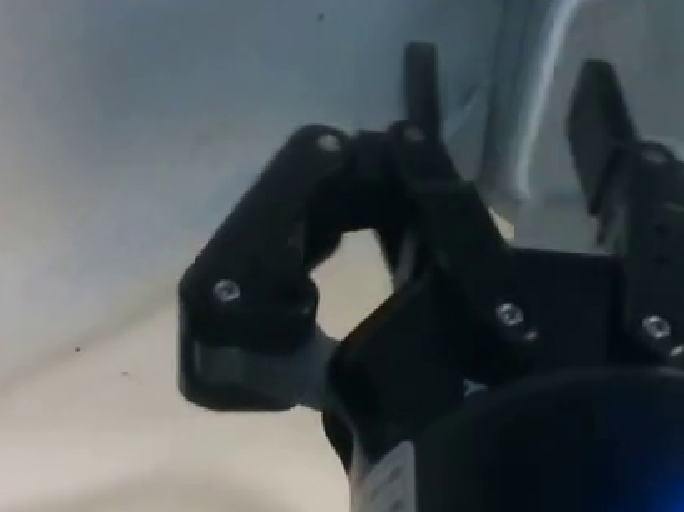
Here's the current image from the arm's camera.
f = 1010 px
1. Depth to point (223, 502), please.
645 millimetres.
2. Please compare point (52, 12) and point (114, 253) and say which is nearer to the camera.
Point (52, 12).
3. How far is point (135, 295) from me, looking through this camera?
530 millimetres.
